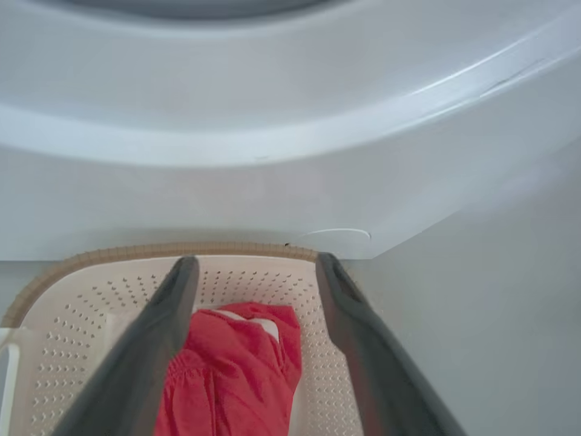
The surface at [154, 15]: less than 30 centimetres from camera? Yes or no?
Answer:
yes
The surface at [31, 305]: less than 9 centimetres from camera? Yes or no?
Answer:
no
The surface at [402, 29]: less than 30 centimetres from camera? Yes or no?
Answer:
yes
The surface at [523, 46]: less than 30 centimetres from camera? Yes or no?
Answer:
yes
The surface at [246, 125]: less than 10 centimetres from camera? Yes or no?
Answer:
no
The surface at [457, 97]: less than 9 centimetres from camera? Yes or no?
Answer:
no
